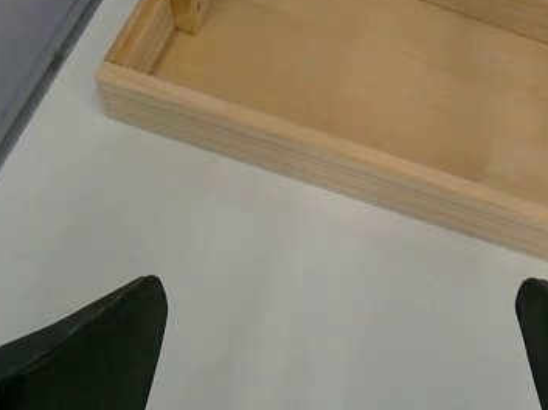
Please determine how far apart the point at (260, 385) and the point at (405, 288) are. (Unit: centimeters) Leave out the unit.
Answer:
12.6
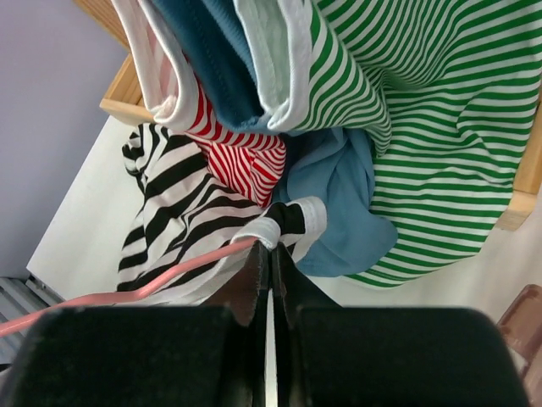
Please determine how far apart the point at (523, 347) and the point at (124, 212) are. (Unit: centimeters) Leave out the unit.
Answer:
48.3
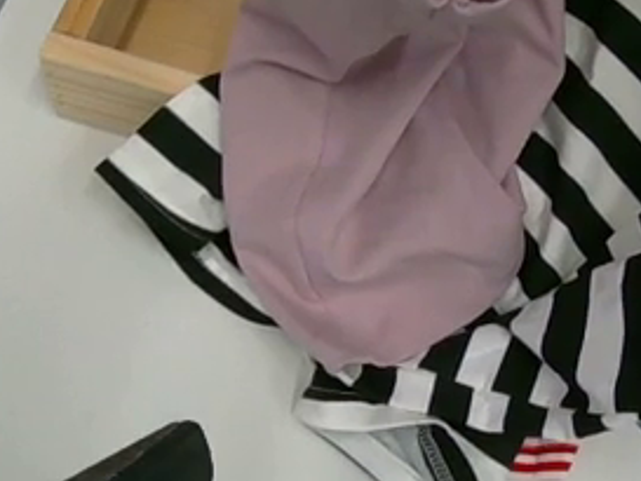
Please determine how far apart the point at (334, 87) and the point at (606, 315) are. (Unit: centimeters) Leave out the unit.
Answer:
17.0
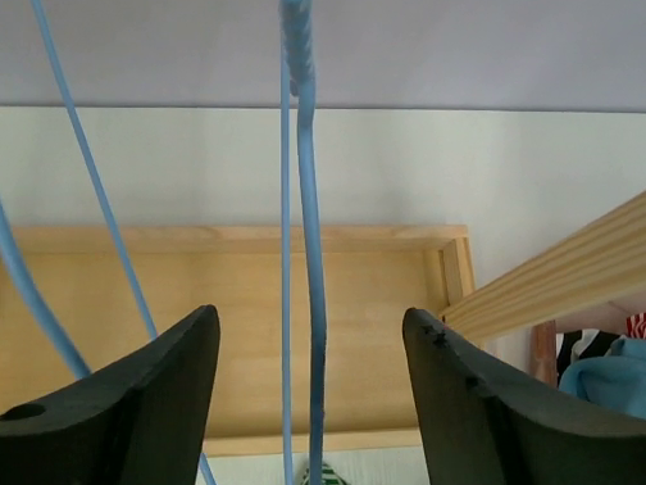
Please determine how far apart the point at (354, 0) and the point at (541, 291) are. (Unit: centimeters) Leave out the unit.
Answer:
33.9
